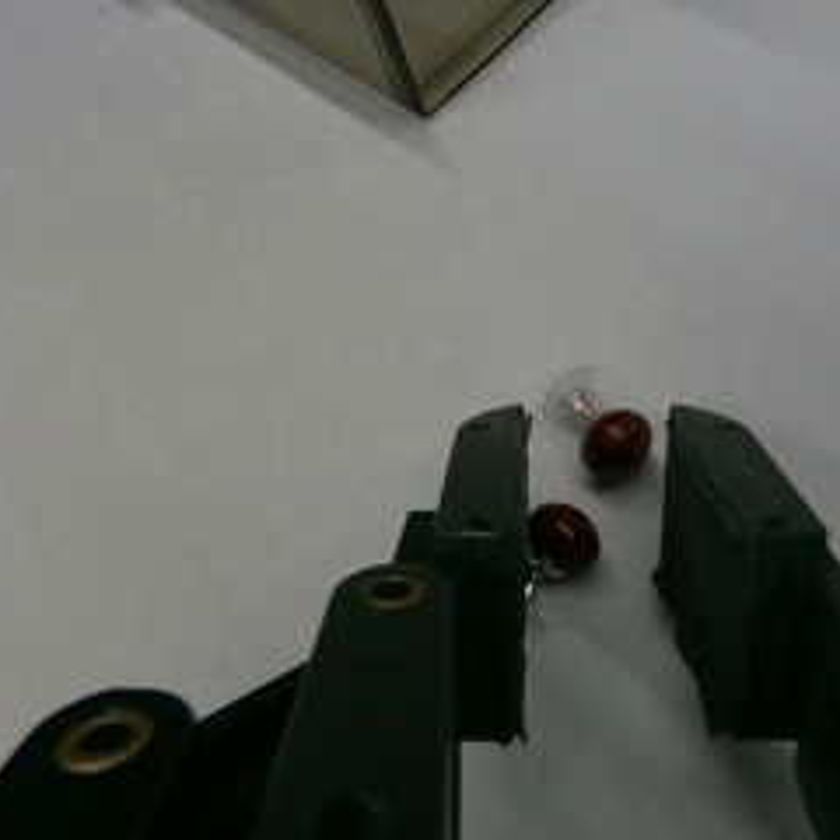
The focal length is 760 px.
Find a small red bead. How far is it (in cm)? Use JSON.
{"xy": [561, 530], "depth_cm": 10.7}
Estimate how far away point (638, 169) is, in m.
0.14
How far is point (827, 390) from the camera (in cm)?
11.9
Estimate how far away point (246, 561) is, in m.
0.12
